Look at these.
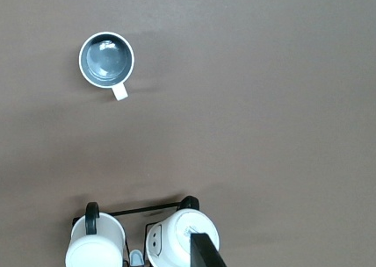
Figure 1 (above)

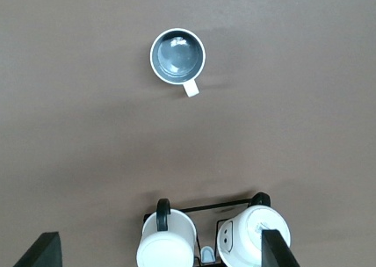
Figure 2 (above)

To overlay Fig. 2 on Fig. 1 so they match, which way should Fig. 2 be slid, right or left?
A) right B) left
B) left
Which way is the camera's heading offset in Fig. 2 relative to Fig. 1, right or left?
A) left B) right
A) left
